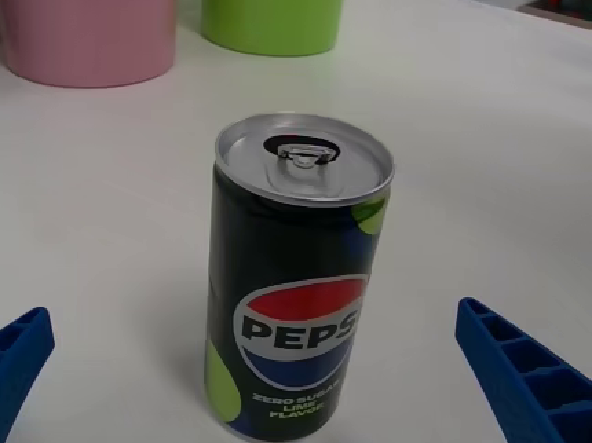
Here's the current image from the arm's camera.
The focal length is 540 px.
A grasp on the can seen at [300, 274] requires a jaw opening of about 4.9 cm.
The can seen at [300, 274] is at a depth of 14.9 cm.
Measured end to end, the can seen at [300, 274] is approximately 11.3 cm.
